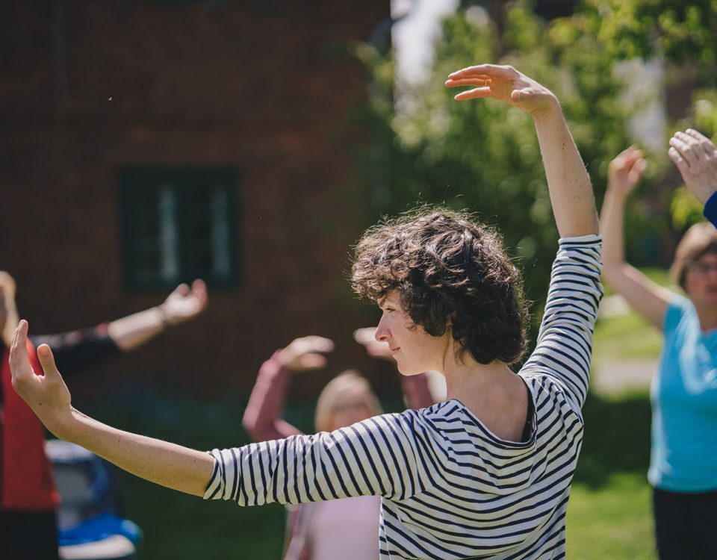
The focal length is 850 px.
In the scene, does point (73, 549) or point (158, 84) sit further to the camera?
point (158, 84)

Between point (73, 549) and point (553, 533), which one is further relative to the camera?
point (73, 549)

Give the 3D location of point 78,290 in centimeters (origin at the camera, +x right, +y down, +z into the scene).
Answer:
(-351, 14, 1060)

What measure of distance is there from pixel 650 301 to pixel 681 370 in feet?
1.20

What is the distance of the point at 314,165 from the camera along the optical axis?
11.2m

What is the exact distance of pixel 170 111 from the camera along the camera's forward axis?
10.7 metres

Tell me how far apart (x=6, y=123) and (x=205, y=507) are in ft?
19.0

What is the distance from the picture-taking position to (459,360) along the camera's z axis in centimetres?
175

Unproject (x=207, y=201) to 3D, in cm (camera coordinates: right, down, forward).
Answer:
(-198, -103, 1110)

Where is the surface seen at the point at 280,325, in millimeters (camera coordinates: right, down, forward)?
(-1030, 596, 11164)

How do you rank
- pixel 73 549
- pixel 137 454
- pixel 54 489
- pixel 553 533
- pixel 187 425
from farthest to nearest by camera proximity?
pixel 187 425 > pixel 73 549 > pixel 54 489 > pixel 553 533 > pixel 137 454

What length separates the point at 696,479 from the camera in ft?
11.1

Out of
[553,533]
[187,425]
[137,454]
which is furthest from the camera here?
[187,425]

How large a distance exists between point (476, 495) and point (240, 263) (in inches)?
379

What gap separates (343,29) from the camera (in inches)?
444

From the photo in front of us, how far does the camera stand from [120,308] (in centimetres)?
1071

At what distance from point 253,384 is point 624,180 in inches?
332

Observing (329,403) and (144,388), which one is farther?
(144,388)

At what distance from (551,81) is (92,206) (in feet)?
18.9

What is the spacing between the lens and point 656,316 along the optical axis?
373 centimetres

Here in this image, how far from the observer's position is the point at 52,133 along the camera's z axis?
414 inches

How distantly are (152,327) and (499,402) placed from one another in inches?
99.4

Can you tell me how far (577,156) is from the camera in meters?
2.04
